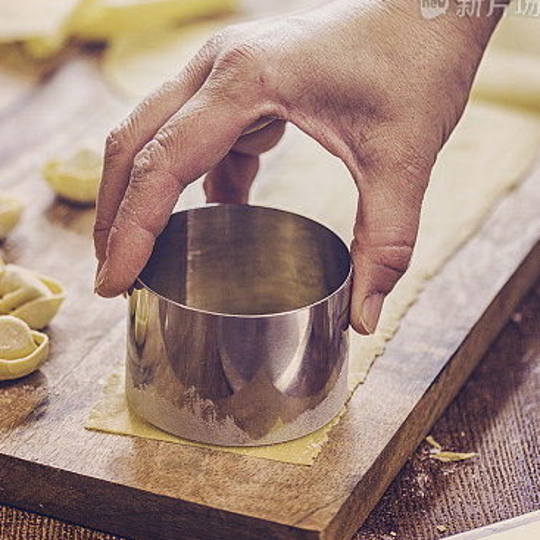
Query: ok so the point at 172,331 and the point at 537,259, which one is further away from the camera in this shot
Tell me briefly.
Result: The point at 537,259, I'd say.
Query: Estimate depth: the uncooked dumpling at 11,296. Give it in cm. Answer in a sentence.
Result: It's about 83.5 cm away.
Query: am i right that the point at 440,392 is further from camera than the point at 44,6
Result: no
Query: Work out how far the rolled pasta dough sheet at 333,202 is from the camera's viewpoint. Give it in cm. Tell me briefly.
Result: About 92.6 cm.
